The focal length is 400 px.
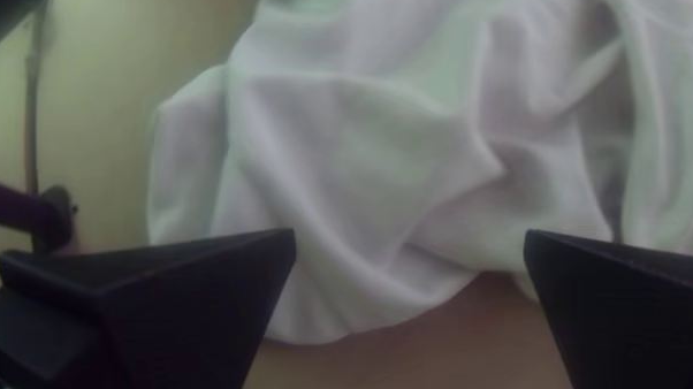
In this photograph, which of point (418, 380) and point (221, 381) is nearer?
point (221, 381)

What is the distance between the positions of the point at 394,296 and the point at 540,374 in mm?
105

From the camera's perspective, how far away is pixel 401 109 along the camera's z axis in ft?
0.569

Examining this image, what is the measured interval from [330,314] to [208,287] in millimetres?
128

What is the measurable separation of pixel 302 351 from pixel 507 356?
0.115 m

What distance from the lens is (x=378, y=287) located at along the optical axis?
0.598ft

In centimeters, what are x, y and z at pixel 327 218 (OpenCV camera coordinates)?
(-0.9, 1.1, 18.1)

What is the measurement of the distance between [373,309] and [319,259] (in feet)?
0.120

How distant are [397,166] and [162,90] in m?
0.188

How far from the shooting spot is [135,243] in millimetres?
238

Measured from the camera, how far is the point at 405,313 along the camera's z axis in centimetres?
18.8

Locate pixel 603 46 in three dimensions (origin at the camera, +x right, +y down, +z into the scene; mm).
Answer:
(168, -95, 207)

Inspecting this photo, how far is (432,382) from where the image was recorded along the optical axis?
201 millimetres

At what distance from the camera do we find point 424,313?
0.210 metres

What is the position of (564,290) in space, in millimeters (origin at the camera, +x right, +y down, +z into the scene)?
(51, 25, 83)

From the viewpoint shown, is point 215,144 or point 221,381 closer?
point 221,381

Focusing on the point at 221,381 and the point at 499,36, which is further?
the point at 499,36

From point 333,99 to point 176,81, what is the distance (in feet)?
0.481

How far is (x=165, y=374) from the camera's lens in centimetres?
6.1

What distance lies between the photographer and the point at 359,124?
180 mm

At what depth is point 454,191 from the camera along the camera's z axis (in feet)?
0.587
